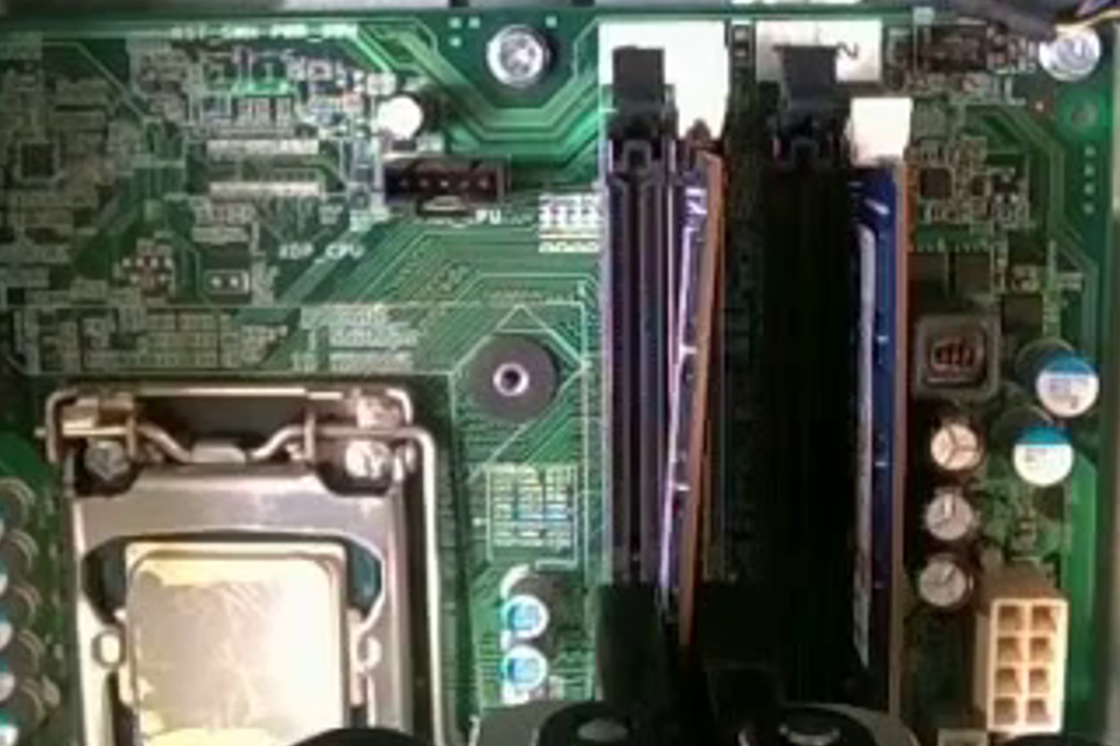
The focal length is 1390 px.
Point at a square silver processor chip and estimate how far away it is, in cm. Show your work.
Pixel: (236, 625)
Edges: (127, 654), (348, 654)
Span in pixels = 348 - 127 = 221 px
True span ≈ 3.0 cm
Distance = focal length · true span / span in pixels = 1390 · 3.0 / 221 = 18.9 cm
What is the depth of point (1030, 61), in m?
0.18
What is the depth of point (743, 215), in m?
0.17
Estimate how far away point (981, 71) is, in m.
0.18
